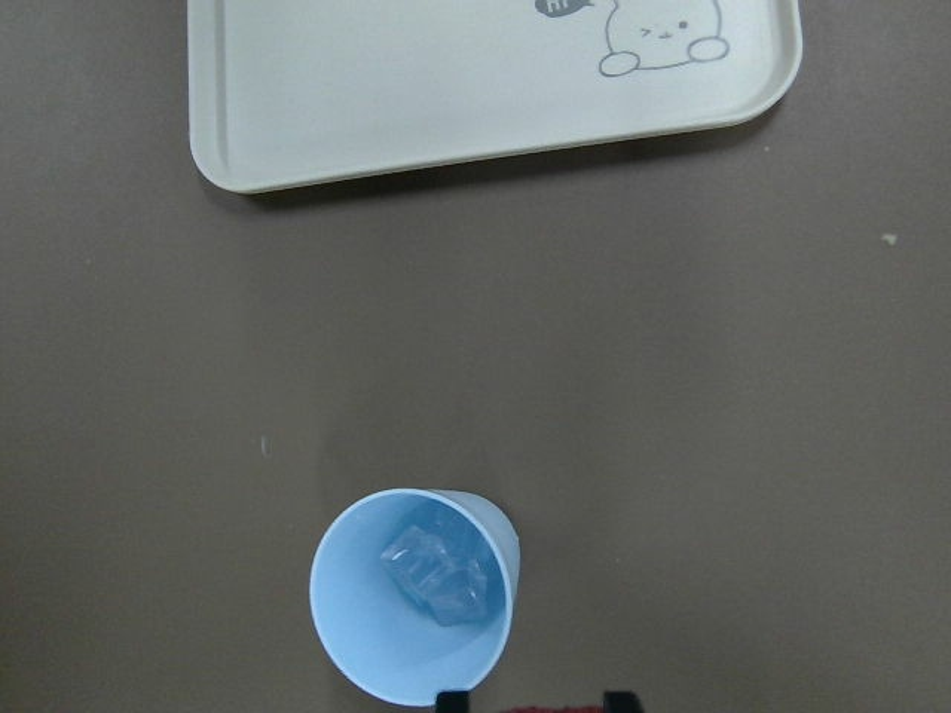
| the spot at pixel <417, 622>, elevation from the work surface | 0.03 metres |
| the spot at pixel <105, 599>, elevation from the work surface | 0.00 metres |
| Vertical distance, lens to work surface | 0.33 metres |
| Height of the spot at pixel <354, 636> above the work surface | 0.07 metres |
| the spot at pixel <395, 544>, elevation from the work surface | 0.03 metres |
